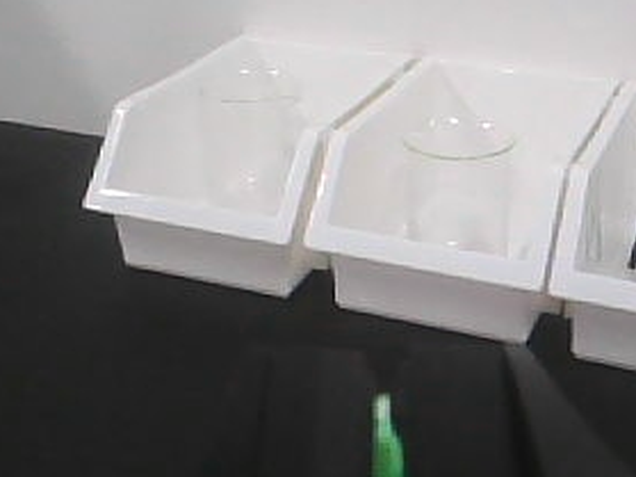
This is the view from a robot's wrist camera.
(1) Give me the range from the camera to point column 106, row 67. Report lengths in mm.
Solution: 1006 mm.
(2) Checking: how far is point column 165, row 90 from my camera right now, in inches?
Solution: 32.1 in.
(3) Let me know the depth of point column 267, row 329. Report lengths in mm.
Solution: 723 mm.
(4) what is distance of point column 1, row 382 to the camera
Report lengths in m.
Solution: 0.681 m.
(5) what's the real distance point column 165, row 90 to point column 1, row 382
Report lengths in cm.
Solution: 24.4 cm.
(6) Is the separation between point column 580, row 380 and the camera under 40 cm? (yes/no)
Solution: No.
